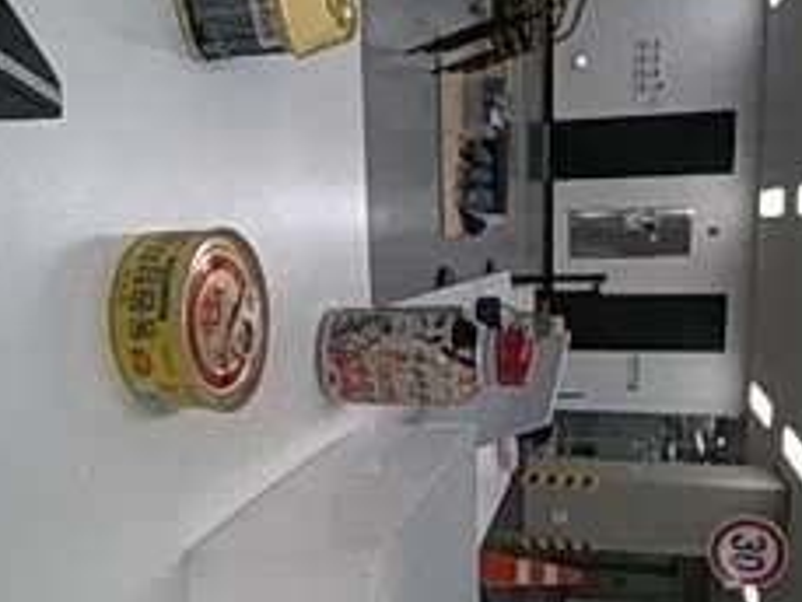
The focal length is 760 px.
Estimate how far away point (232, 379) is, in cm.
32.0
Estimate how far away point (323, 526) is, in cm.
36.0
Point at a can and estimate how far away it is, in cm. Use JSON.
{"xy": [190, 309], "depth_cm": 28.8}
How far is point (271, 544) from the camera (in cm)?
34.1
